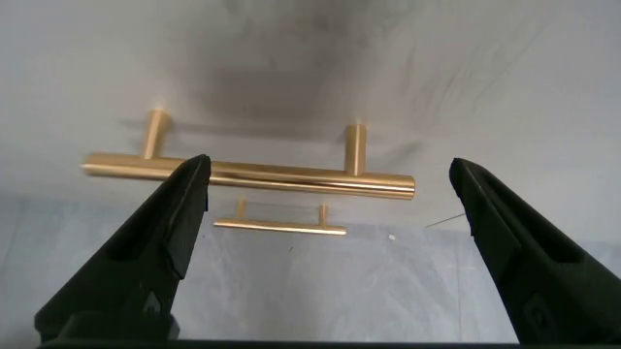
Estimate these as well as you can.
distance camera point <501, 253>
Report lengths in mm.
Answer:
95 mm.
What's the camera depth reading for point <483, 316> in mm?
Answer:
518 mm.
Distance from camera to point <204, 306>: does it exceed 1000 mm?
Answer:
No.
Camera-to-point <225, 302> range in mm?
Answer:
513 mm.
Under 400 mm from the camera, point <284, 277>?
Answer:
No.
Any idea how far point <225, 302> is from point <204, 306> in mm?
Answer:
34 mm.
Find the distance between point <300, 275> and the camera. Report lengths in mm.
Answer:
526 mm.
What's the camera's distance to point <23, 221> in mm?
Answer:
540 mm.
